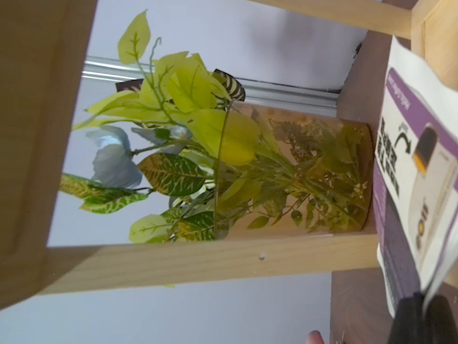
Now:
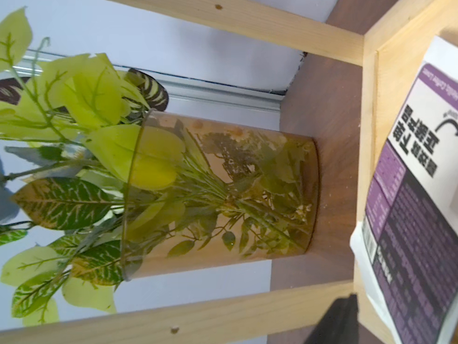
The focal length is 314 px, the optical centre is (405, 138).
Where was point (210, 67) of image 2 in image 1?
[277, 70]
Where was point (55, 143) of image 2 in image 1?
[165, 125]
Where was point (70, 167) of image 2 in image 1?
[175, 146]
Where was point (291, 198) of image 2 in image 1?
[349, 178]
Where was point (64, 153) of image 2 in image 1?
[171, 135]
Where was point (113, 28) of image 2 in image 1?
[201, 39]
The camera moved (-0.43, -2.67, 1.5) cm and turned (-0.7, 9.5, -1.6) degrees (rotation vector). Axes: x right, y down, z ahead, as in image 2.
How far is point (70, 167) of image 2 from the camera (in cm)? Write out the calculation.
Match in image 1: (175, 146)
Lens distortion: small
Without the rotation = (175, 146) rotated by (0.7, -9.5, 1.6) degrees = (83, 135)
Parallax in y = 135 − 167 = -32 px
Pixels from centre = 135 − 138 = -3 px
Depth = (focal length × move down − pixels from centre × move ahead) ÷ parallax = (314 × (-2.67) − (-3) × 1.5) ÷ (-32) = (-838.38 − (-4.5)) ÷ (-32) = -833.88 ÷ (-32) = 26.1 cm
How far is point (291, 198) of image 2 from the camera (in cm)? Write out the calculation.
Match in image 1: (349, 178)
Lens distortion: small
Without the rotation = (349, 178) rotated by (0.7, -9.5, 1.6) degrees = (292, 173)
Parallax in y = 173 − 198 = -25 px
Pixels from centre = 173 − 138 = 35 px
Depth = (focal length × move down − pixels from centre × move ahead) ÷ parallax = (314 × (-2.67) − 35 × 1.5) ÷ (-25) = (-838.38 − 52.5) ÷ (-25) = -890.88 ÷ (-25) = 35.6 cm
